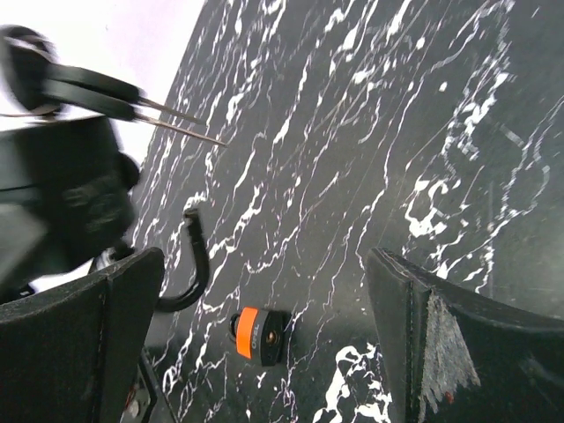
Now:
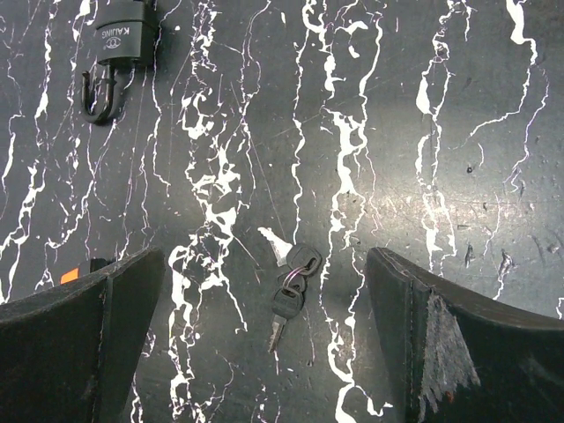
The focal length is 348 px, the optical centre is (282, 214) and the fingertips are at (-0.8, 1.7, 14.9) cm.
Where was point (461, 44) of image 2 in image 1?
out of view
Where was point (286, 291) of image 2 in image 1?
out of view
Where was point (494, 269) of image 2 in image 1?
out of view
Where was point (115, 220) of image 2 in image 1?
[303, 279]
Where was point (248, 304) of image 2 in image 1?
out of view
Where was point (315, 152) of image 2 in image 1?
out of view
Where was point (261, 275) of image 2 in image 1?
out of view
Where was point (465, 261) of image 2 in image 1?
out of view
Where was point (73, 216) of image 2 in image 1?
[272, 252]
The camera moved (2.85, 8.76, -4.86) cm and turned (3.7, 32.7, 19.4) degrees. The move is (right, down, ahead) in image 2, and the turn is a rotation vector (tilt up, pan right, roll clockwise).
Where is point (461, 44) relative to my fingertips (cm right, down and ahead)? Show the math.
Match in image 1: out of view, so can't triangulate
Depth by eye ≈ 24.0 cm
Right of the camera ≈ 12.5 cm
Down from the camera ≈ -11.9 cm
Offset = (right, down, depth) − fingertips = (12.5, -11.9, 24.0) − (-0.8, 1.7, 14.9) = (13.3, -13.6, 9.1) cm
Between the fingers? no
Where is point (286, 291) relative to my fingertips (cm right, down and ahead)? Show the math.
Match in image 1: out of view, so can't triangulate
Depth by eye ≈ 25.2 cm
Right of the camera = (x − centre x) × depth ÷ focal length = (286 − 282) × 25.2 ÷ 348 = 0.3 cm
Down from the camera = (y − centre y) × depth ÷ focal length = (291 − 214) × 25.2 ÷ 348 = 5.6 cm
Offset = (right, down, depth) − fingertips = (0.3, 5.6, 25.2) − (-0.8, 1.7, 14.9) = (1.1, 3.9, 10.3) cm
Between the fingers? no
